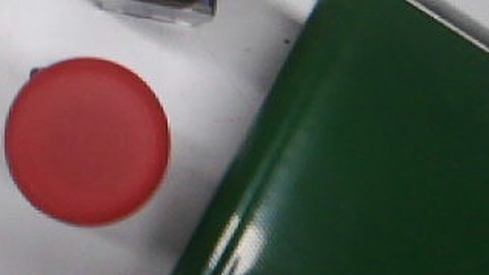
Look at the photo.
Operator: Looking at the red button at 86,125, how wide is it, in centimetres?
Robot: 3.7
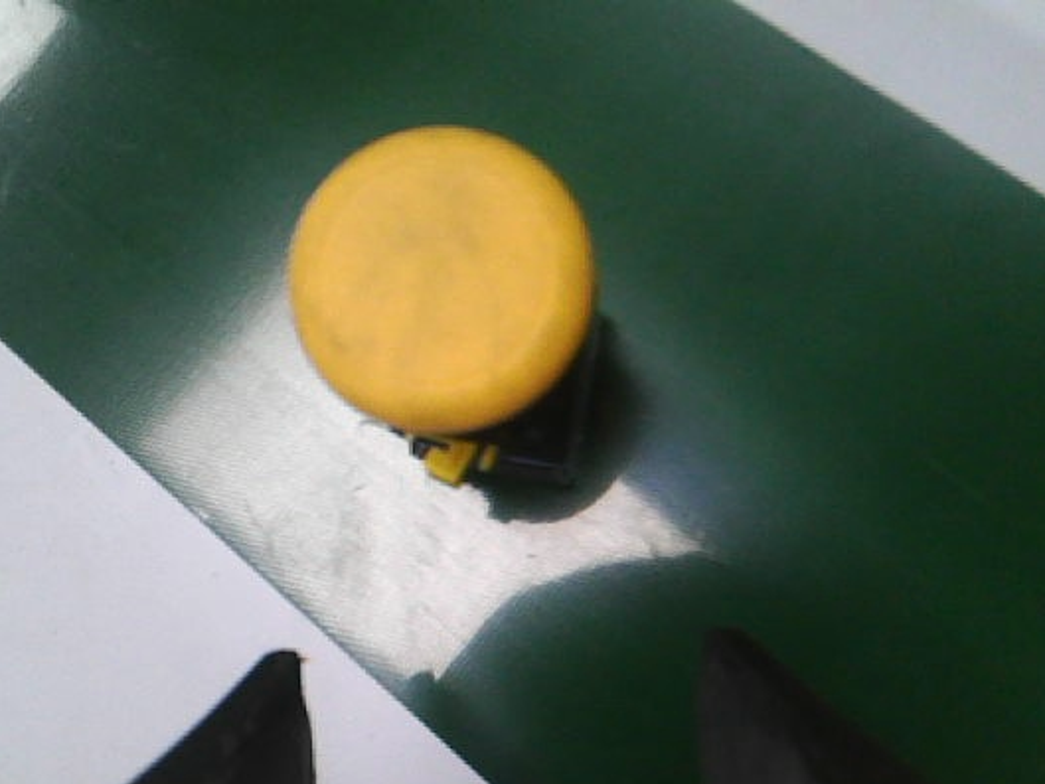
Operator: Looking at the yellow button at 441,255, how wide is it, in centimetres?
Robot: 3.7
